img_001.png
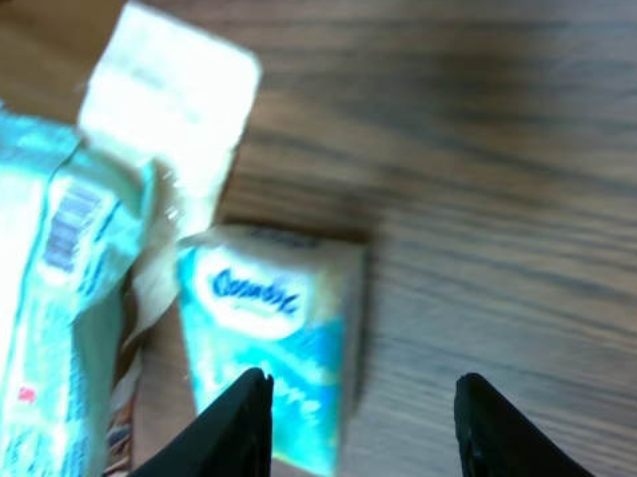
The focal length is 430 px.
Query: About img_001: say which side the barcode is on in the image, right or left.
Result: Left.
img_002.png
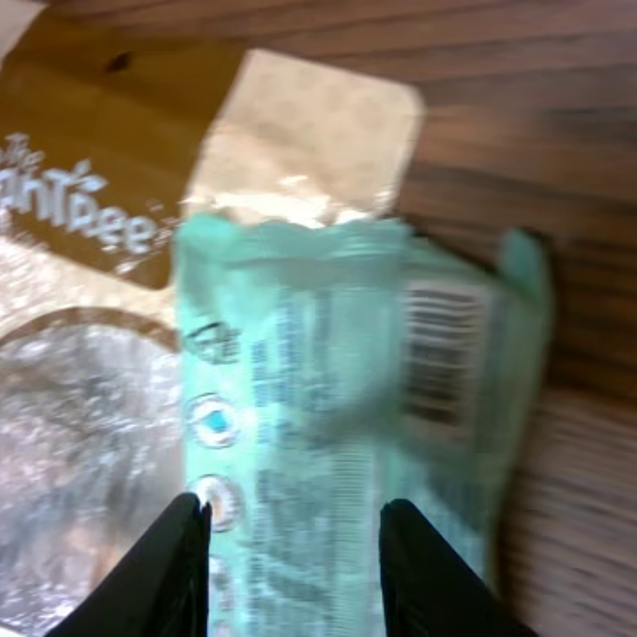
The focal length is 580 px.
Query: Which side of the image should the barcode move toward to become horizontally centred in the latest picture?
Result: Left.
